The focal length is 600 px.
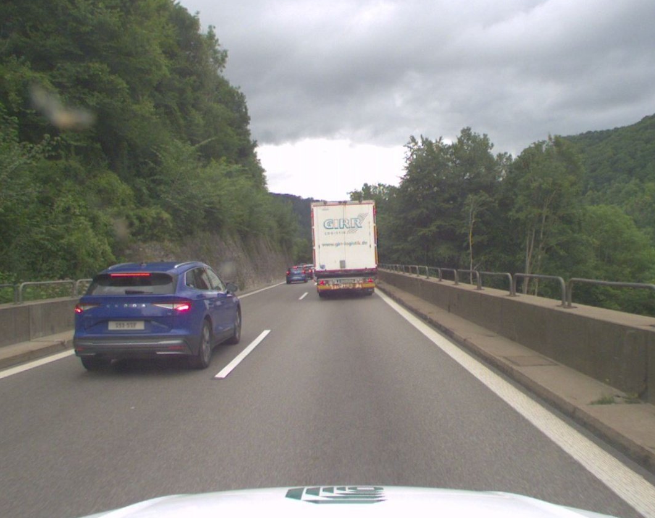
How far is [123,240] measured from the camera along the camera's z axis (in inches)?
943

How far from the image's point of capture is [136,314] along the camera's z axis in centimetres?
720

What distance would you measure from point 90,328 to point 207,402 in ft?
5.65

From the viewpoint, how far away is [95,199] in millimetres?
22835

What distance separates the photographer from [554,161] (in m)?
73.9

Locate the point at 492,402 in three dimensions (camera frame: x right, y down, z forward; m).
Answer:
(1.76, 1.50, 6.38)

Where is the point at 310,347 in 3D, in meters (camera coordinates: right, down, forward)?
(-0.31, 1.58, 10.86)

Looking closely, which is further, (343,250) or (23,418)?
(343,250)

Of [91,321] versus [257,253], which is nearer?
[91,321]

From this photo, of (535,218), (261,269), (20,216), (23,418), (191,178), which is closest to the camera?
(23,418)

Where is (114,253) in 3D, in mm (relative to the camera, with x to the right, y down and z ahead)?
(-8630, -241, 24196)

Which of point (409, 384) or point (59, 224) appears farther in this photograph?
point (59, 224)

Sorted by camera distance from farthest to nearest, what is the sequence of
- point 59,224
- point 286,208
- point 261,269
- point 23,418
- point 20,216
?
point 286,208 → point 261,269 → point 59,224 → point 20,216 → point 23,418

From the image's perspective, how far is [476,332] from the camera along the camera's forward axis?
11154 mm

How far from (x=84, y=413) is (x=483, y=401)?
4279 mm

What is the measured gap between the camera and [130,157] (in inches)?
1167

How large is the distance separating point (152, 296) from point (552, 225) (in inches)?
2713

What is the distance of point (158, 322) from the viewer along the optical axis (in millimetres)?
7283

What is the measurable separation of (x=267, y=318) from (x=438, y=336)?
664 cm

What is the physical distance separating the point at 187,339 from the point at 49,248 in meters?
14.8

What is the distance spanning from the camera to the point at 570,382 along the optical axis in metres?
6.66

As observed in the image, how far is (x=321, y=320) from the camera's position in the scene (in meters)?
15.9

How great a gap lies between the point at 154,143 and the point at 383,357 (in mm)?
23976
